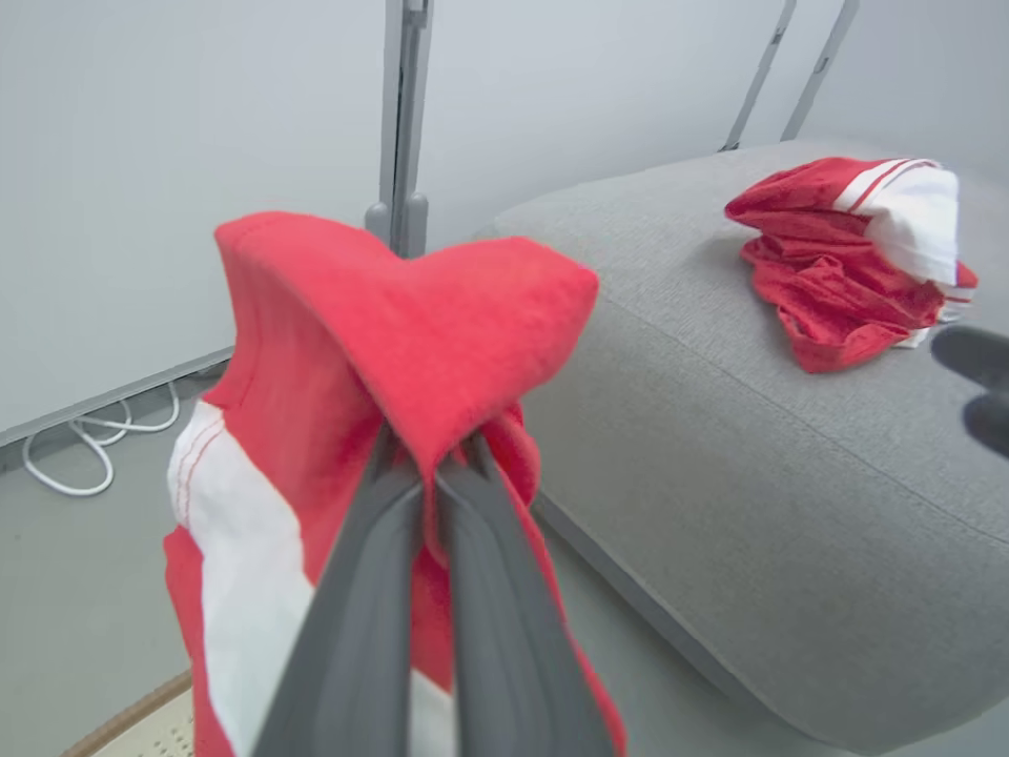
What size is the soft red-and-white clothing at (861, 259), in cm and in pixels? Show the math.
Real span ≈ 14.1 cm
Endpoints: (828, 157), (890, 346)
Span in pixels = sqrt((890 - 828)^2 + (346 - 157)^2) = 199 px
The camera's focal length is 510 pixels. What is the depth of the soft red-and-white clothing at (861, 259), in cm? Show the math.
Depth = focal length * real span / span in pixels = 510 * 14.1 / 199 = 36.1 cm
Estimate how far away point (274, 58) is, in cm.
56.7
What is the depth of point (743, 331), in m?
0.389
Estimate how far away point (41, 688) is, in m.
0.463
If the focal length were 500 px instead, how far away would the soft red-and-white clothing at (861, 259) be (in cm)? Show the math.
Depth = focal length * real span / span in pixels = 500 * 14.1 / 199 = 35.4 cm
